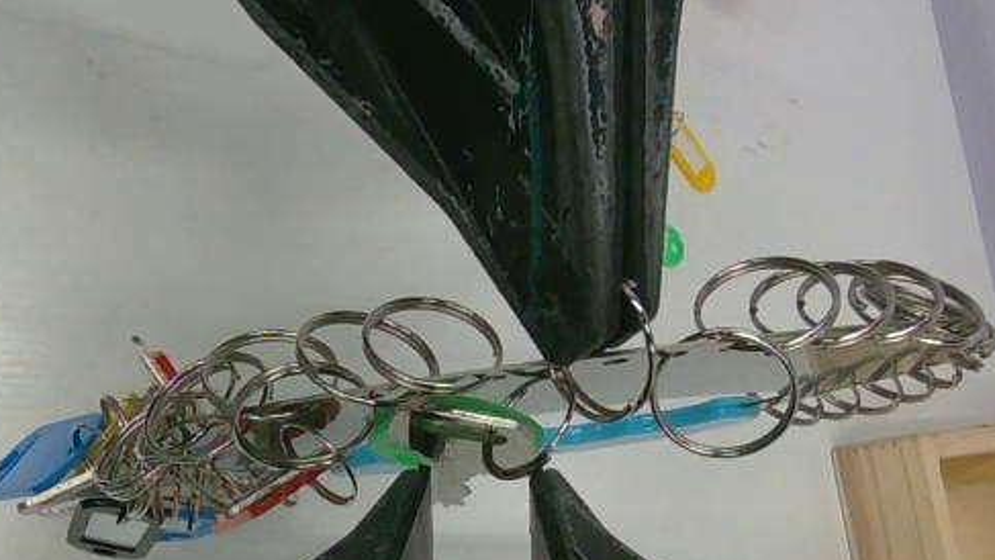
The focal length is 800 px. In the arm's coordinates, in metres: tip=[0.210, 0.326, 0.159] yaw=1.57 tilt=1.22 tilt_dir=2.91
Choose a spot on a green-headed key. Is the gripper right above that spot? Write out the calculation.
Green-headed key: at (452, 428)
Going straight down, the gripper lands at: (482, 482)
Gap right in the picture ≈ -0.014 m
Gap up in the picture ≈ 0.007 m
Picture right, in the arm's axes = (cos(yaw), sin(yaw)) = (cos(1.57), sin(1.57)) = (0.001, 1.000)
Picture up, in the arm's axes = (-sin(yaw), cos(yaw)) = (-1.000, 0.001)
Move = gap right * picture right + gap up * picture up = -0.014 * (0.001, 1.000) + 0.007 * (-1.000, 0.001) = (-0.007, -0.014) m
Goal = tip + move = (0.210, 0.326) + (-0.007, -0.014) = (0.203, 0.312) m
Distance to move = sqrt((-0.007)^2 + (-0.014)^2) = 0.016 m
Lined up (within 0.02 m)? 0.016 < 0.02, so yes
